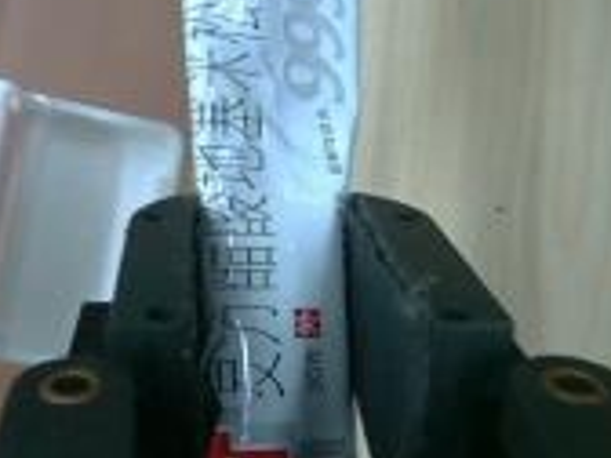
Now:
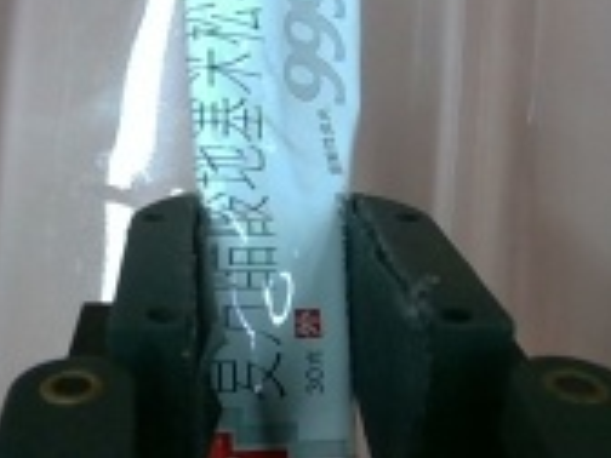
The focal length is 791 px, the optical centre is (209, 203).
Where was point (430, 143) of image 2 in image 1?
hidden
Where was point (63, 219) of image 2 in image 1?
out of view
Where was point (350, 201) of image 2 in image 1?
on the gripper
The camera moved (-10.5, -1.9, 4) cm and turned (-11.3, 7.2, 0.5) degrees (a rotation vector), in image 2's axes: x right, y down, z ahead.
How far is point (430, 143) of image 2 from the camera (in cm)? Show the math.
Same point in image 1: hidden, so can't triangulate
Depth: about 20.1 cm
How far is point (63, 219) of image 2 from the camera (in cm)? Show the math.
Same point in image 1: out of view, so can't triangulate
Depth: about 21.2 cm
